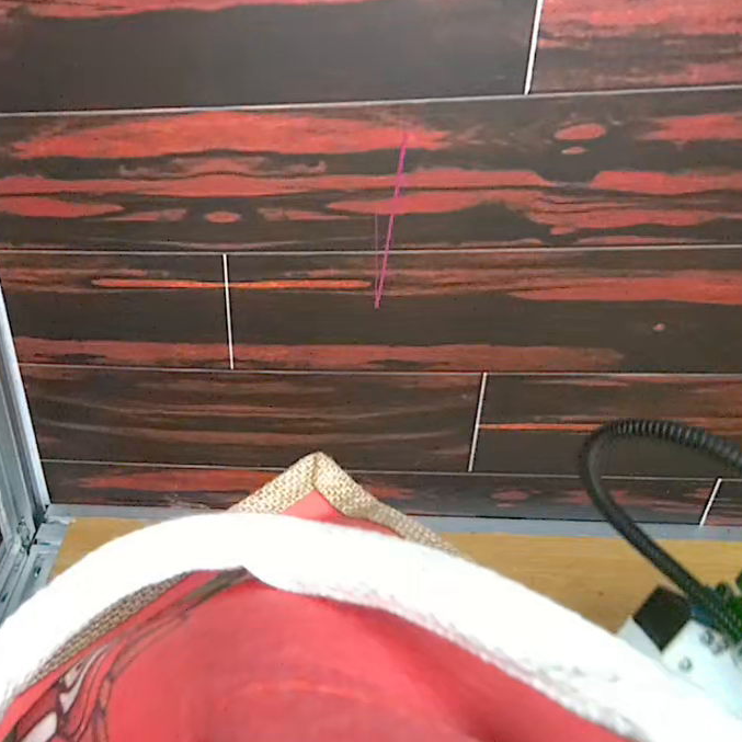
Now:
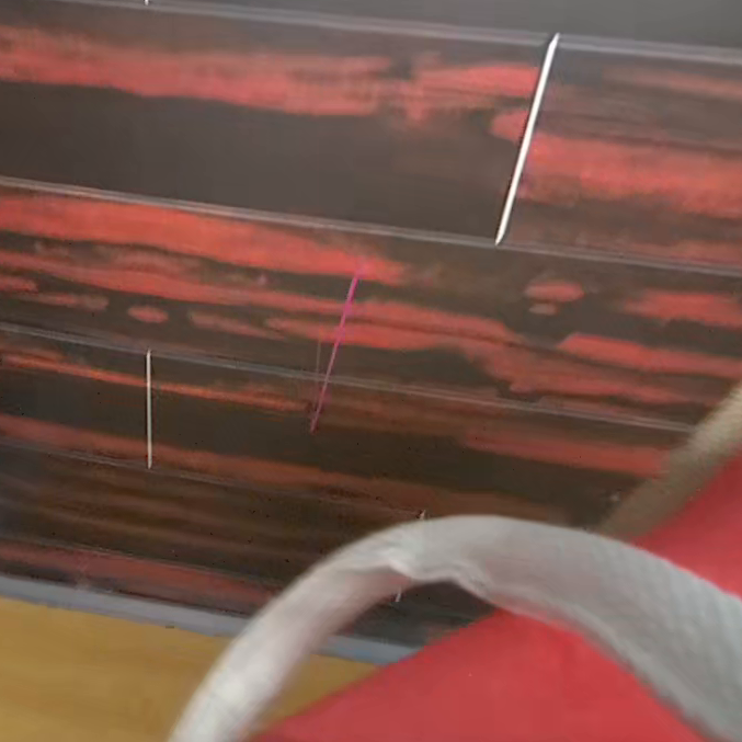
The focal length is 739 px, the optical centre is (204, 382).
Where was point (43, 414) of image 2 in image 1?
[133, 331]
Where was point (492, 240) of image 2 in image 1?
[521, 92]
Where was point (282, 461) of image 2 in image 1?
[353, 341]
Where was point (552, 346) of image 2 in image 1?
[586, 185]
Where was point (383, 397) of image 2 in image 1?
[438, 261]
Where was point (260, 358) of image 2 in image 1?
[325, 241]
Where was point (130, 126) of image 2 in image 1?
[197, 40]
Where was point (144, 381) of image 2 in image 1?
[222, 283]
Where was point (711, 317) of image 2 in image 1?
[724, 133]
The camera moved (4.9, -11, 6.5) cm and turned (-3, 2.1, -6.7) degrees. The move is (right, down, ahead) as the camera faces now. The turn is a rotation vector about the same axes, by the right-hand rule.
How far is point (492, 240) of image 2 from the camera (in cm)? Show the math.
Match in image 1: (521, 92)
Lens distortion: small, but non-square pixels can throw off triangulation
Depth ≈ 44.8 cm
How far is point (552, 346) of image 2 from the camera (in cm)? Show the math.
Match in image 1: (586, 185)
Lens distortion: small, but non-square pixels can throw off triangulation
Depth ≈ 48.1 cm
